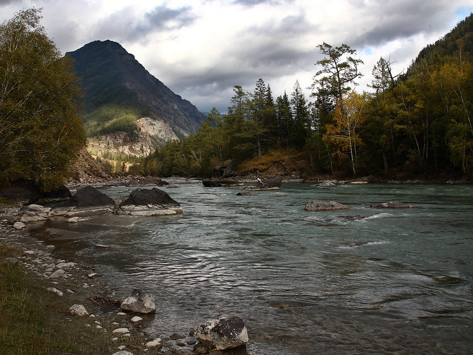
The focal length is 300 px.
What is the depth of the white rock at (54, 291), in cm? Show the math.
Edge pixels: (47, 287), (63, 294)
True size ~ 35.2 cm
Size in the image = sqrt((63 - 47)**2 + (294 - 287)**2) = 17 px
Distance = focal length * true size / size in the image = 300 * 35.2 / 17 = 621.2 cm
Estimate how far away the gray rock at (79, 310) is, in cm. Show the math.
Edge pixels: (68, 310), (87, 311)
True size ~ 33.8 cm
Size in the image = sqrt((87 - 68)**2 + (311 - 310)**2) = 19 px
Distance = focal length * true size / size in the image = 300 * 33.8 / 19 = 533.7 cm
